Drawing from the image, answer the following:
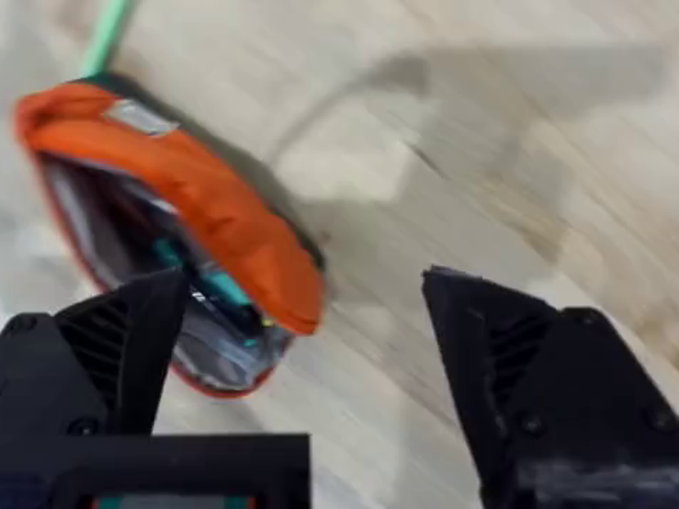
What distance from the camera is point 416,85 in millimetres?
323

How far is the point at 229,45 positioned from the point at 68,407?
0.902 ft

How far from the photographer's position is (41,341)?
5.16 inches

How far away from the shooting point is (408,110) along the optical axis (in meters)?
0.328

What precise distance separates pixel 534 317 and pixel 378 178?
0.678ft

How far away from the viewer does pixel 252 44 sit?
0.326m

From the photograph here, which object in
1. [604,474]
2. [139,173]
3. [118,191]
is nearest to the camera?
[604,474]

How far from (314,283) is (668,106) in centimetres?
23.1

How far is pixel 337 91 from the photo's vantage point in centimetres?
32.9

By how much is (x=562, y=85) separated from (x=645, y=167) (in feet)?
0.234

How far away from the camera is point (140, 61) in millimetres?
336

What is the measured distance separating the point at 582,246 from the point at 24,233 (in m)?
0.397

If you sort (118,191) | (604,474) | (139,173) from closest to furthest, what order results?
1. (604,474)
2. (139,173)
3. (118,191)

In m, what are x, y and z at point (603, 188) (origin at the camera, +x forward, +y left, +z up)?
(0.331, -0.162, 0.041)

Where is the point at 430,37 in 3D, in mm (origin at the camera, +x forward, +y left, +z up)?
(315, -55, 131)

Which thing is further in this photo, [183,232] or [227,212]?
[183,232]

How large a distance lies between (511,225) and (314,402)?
0.192m

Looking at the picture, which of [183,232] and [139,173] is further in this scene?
[183,232]

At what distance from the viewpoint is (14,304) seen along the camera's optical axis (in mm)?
398

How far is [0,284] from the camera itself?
39.5 centimetres

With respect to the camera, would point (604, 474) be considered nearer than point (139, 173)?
Yes

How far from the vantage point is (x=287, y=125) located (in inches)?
13.31

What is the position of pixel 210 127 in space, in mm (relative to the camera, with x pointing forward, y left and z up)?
(343, 88, 86)
